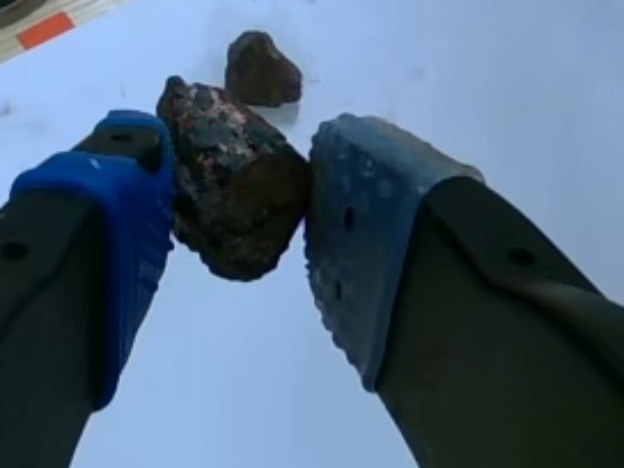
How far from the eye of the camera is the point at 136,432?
278 millimetres

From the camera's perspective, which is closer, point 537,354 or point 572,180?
point 537,354

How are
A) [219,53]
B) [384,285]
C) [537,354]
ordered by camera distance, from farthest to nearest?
[219,53]
[384,285]
[537,354]

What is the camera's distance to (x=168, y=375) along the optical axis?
284 mm

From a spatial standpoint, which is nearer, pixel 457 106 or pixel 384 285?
pixel 384 285

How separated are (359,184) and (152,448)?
17.9 centimetres

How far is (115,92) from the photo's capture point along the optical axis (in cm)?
30.5

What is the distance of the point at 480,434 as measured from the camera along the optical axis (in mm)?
107

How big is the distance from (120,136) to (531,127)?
0.739 ft

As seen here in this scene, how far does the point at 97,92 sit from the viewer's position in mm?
303

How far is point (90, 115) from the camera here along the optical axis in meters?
0.301

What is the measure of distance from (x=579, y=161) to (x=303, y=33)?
104 mm

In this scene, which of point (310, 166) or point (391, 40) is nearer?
point (310, 166)

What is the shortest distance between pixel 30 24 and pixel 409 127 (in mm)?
138

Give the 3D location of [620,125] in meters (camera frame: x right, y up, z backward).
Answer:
(0.106, 0.039, -0.332)

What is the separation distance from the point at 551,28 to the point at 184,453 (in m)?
0.198

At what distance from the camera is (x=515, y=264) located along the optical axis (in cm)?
10.3

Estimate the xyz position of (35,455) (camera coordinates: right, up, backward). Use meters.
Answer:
(-0.030, -0.024, -0.097)

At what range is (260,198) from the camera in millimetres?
133

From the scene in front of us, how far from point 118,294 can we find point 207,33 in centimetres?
21.4

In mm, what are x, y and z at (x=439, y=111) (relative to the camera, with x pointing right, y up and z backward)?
(43, 43, -323)

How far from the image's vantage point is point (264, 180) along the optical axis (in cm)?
13.3

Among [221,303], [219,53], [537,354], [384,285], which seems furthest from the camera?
[219,53]
